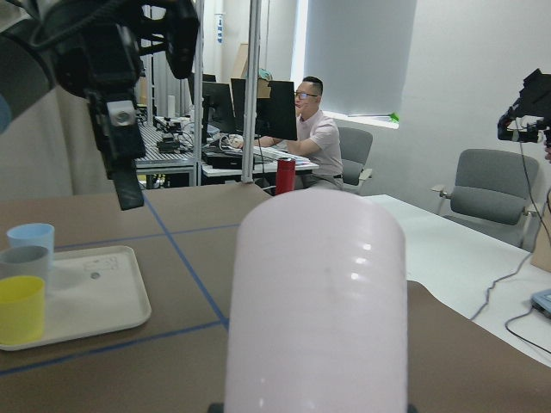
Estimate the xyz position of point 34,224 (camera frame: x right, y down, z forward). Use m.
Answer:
(-0.476, 0.039, 0.783)

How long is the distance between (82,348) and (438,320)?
0.582 metres

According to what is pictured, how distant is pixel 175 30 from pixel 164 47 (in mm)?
38

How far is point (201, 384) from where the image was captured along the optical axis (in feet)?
1.730

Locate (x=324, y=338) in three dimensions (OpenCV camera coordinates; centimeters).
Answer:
(1.5, 4.3, 12.7)

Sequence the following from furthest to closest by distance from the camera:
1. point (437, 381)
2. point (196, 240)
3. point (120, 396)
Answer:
point (196, 240)
point (437, 381)
point (120, 396)

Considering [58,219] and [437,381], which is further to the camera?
[58,219]

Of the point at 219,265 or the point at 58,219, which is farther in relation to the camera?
the point at 58,219

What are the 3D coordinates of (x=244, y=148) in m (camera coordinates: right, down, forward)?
(-0.114, -0.206, 1.442)

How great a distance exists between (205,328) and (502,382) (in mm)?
445

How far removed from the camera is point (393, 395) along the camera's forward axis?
5.12 inches

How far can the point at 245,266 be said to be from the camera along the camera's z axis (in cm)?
15.2

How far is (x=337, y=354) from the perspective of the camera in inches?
4.93

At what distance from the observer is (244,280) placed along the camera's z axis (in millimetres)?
149

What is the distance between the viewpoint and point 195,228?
1048 millimetres

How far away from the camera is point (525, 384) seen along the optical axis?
0.559 metres

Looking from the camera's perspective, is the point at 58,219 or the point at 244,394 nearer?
the point at 244,394

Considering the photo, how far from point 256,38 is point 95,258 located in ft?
2.830

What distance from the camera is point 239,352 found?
13.8cm

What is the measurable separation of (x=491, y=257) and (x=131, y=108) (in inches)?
48.62

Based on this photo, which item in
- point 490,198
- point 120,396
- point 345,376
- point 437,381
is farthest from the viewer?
point 490,198

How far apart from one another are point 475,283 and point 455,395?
60.5 cm

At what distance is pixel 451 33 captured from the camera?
277.2cm
